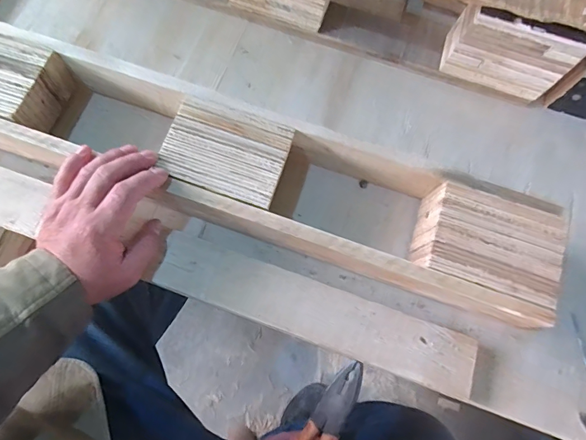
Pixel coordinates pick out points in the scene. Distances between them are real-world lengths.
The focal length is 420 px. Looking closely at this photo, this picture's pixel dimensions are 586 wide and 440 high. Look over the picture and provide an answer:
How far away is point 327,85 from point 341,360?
0.735 metres

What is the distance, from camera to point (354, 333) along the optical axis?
0.416 metres

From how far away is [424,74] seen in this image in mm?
547

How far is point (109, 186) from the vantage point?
0.357 meters

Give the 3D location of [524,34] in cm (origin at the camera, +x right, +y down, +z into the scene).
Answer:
(23.9, -19.4, 47.0)

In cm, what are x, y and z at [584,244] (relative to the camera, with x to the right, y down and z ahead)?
(31.7, 2.7, 50.3)

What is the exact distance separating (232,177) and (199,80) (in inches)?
7.17

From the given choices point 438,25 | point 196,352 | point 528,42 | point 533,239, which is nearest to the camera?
point 533,239

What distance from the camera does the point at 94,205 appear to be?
35.4 centimetres

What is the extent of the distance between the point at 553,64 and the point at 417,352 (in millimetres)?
347

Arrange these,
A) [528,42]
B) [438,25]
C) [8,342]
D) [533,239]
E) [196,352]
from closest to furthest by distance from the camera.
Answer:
1. [8,342]
2. [533,239]
3. [528,42]
4. [438,25]
5. [196,352]

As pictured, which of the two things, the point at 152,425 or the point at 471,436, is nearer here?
the point at 152,425

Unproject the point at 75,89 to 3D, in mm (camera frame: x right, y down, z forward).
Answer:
(-264, -158, 478)

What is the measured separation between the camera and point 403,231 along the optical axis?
0.480 metres

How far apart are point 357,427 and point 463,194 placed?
0.329m

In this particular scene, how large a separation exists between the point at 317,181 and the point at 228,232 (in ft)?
0.390

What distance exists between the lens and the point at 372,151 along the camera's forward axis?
439mm

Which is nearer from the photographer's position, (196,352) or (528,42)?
(528,42)

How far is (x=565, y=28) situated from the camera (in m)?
0.463

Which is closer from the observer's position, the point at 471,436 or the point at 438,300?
the point at 438,300

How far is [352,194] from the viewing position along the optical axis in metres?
0.488

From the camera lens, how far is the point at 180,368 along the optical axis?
970 millimetres

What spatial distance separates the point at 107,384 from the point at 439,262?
38.0cm
